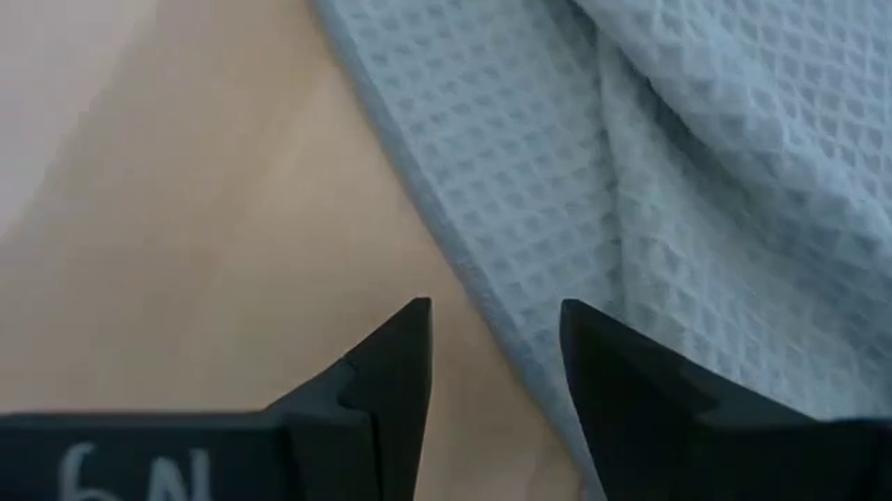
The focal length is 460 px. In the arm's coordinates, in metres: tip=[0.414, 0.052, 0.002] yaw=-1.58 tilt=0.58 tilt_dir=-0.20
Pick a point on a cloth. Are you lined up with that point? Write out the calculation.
Cloth: pixel (636, 141)
Going straight down, the gripper lands at: (480, 329)
Offset right in the picture ≈ 0.042 m
Offset up in the picture ≈ 0.050 m
Picture right, in the arm's axes = (cos(yaw), sin(yaw)) = (cos(-1.58), sin(-1.58)) = (-0.009, -1.000)
Picture up, in the arm's axes = (-sin(yaw), cos(yaw)) = (1.000, -0.009)
Move = offset right × picture right + offset up × picture up = 0.042 × (-0.009, -1.000) + 0.050 × (1.000, -0.009) = (0.050, -0.042) m
New position = tip + move = (0.414, 0.052) + (0.050, -0.042) = (0.464, 0.010) m
Distance to move = √(0.050² + (-0.042)²) = 0.065 m
Lined up (within 0.02 m)? 0.065 ≥ 0.02, so no
